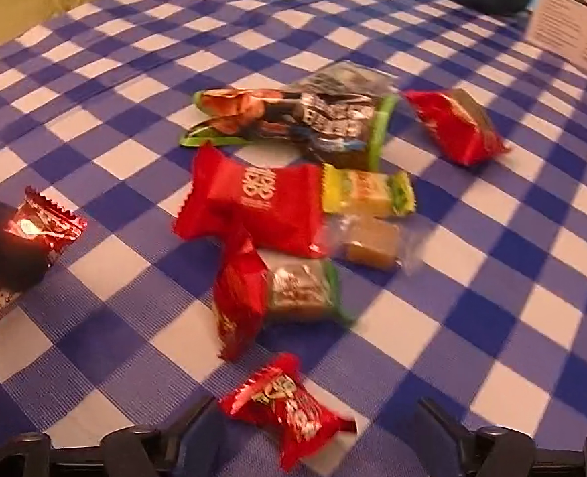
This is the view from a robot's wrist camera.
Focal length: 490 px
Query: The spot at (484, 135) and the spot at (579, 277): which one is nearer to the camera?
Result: the spot at (579, 277)
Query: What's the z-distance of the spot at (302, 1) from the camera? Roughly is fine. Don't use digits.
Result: eighteen inches
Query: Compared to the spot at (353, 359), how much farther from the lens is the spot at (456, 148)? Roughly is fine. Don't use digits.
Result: three inches
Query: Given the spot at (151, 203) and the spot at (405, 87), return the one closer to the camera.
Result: the spot at (151, 203)
